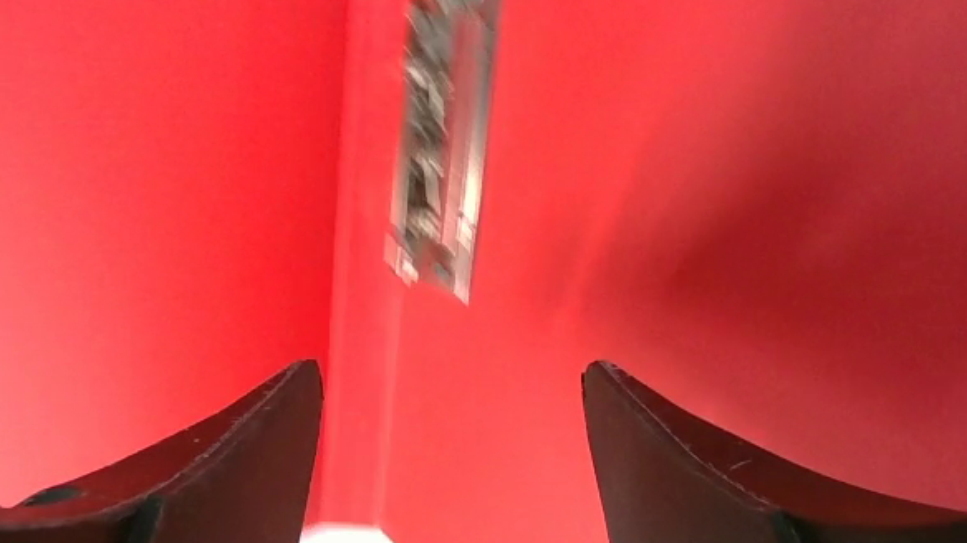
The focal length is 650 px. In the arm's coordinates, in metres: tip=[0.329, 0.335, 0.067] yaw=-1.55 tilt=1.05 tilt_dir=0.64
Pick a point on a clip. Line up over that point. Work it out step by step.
Clip: at (446, 131)
Where the gripper would land: (559, 350)
Gap right in the picture: about -0.040 m
Gap up in the picture: about 0.063 m
Picture right, in the arm's axes = (cos(yaw), sin(yaw)) = (cos(-1.55), sin(-1.55)) = (0.021, -1.000)
Picture up, in the arm's axes = (-sin(yaw), cos(yaw)) = (1.000, 0.021)
Move = gap right * picture right + gap up * picture up = -0.040 * (0.021, -1.000) + 0.063 * (1.000, 0.021) = (0.062, 0.041) m
Target = tip + move = (0.329, 0.335) + (0.062, 0.041) = (0.391, 0.376) m
Distance to move = sqrt(0.062^2 + 0.041^2) = 0.074 m
Lined up to begin with (within 0.02 m)? 0.074 >= 0.02, so no
